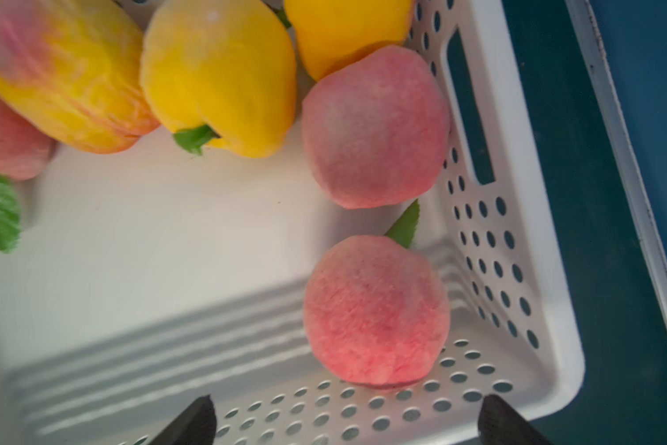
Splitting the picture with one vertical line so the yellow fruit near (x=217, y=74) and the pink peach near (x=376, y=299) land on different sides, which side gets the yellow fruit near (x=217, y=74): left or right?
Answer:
left
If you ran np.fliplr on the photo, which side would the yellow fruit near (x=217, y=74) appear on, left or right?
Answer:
right
